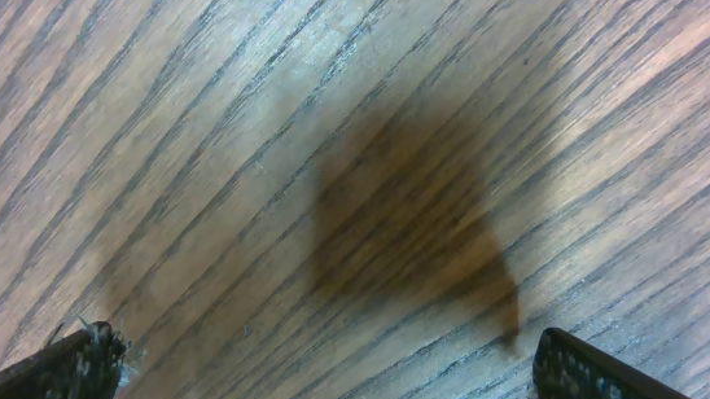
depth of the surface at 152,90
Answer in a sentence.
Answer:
From the look of it, the surface at 152,90 is 9.9 cm from the camera.
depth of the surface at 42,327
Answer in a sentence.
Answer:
From the look of it, the surface at 42,327 is 11.1 cm from the camera.
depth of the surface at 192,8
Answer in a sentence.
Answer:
From the look of it, the surface at 192,8 is 9.5 cm from the camera.
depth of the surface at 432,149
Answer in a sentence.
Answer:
From the look of it, the surface at 432,149 is 10.0 cm from the camera.
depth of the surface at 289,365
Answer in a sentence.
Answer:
From the look of it, the surface at 289,365 is 11.1 cm from the camera.
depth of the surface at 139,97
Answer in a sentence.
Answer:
From the look of it, the surface at 139,97 is 9.9 cm from the camera.
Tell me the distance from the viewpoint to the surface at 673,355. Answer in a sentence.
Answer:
The scene depth at the surface at 673,355 is 10.8 cm.
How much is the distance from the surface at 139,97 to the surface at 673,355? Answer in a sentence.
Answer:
Going straight from the surface at 139,97 to the surface at 673,355 covers 14.6 cm.
